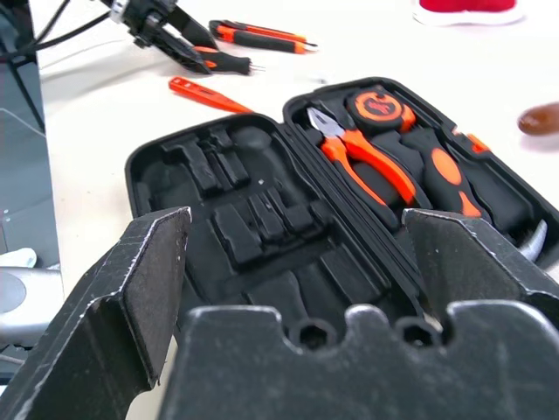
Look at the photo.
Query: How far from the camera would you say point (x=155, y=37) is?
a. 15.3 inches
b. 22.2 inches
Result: a
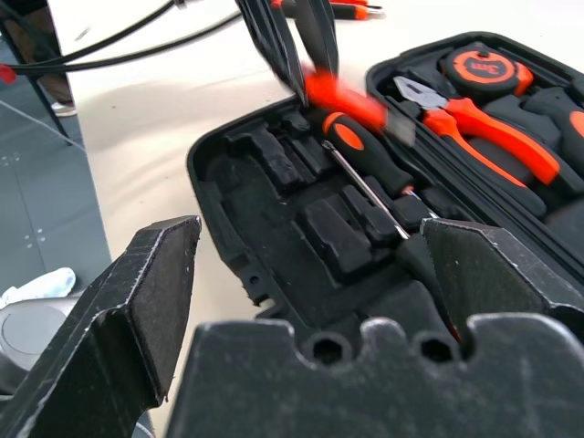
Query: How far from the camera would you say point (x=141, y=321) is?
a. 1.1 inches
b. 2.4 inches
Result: b
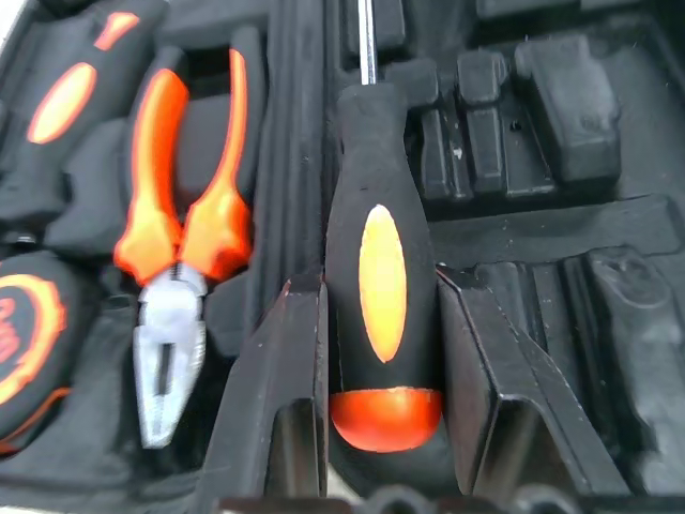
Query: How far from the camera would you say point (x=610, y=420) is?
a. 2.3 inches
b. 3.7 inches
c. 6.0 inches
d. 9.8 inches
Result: b
